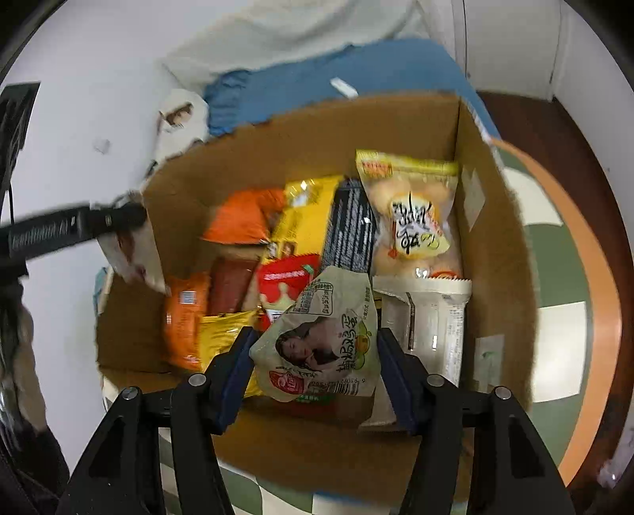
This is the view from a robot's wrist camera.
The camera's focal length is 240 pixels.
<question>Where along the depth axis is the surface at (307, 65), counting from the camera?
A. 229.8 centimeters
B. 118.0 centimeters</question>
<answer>B. 118.0 centimeters</answer>
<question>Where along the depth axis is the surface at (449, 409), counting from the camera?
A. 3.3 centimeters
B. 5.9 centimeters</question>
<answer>B. 5.9 centimeters</answer>
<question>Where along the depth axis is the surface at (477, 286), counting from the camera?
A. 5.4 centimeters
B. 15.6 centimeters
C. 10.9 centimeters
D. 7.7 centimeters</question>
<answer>B. 15.6 centimeters</answer>
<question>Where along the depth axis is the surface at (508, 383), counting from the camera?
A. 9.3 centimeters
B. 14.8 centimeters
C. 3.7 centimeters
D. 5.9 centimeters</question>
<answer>A. 9.3 centimeters</answer>
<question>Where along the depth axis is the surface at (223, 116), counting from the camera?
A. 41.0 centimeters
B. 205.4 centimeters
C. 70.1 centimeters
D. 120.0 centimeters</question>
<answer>D. 120.0 centimeters</answer>
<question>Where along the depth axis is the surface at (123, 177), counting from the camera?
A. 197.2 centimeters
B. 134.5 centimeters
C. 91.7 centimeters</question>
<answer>C. 91.7 centimeters</answer>
